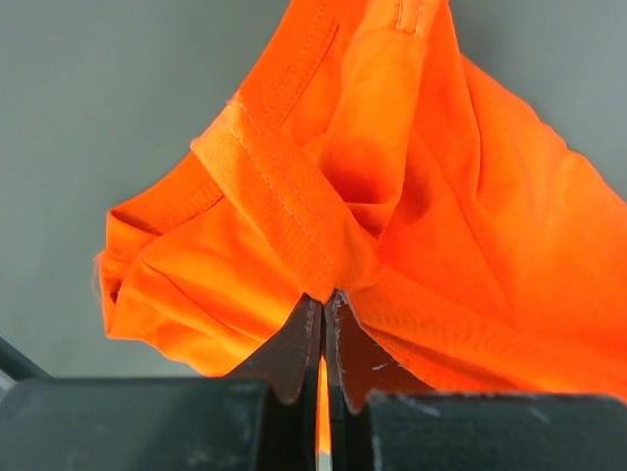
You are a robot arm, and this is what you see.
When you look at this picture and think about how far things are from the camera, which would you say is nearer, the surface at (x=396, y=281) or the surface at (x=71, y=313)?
It's the surface at (x=396, y=281).

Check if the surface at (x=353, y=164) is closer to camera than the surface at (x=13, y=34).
yep

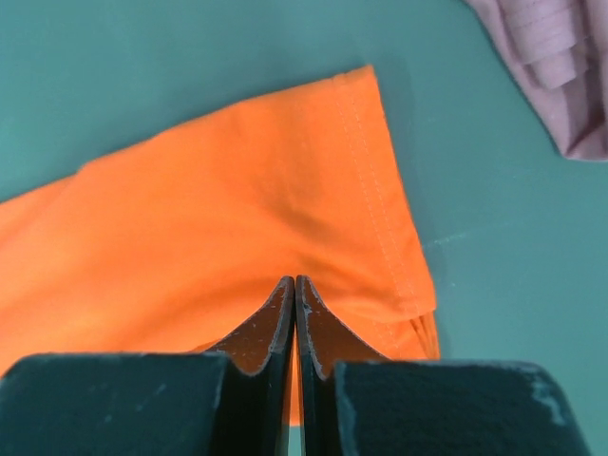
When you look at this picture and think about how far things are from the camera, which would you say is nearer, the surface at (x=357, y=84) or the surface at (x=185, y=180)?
It's the surface at (x=357, y=84).

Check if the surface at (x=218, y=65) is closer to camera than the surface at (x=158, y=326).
yep

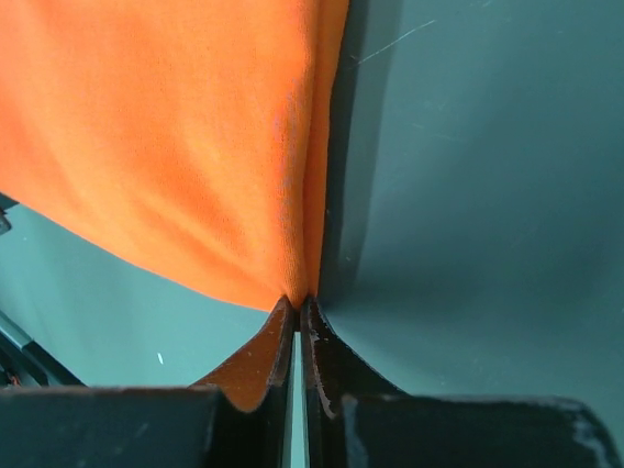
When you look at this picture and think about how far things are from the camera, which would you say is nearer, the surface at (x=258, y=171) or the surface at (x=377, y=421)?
It's the surface at (x=377, y=421).

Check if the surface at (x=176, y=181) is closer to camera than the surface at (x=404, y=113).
nope

